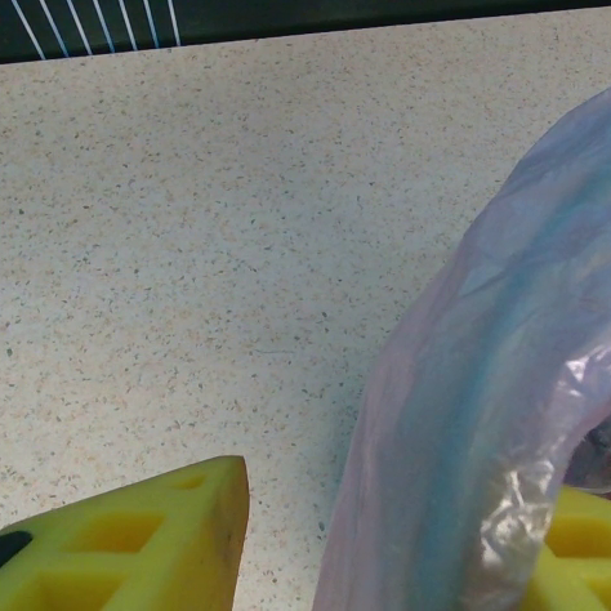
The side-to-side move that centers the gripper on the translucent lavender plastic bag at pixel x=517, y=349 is 2 centimetres right.
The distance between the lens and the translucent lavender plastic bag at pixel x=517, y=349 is 6 centimetres.
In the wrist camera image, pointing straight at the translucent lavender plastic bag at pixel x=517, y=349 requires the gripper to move up.
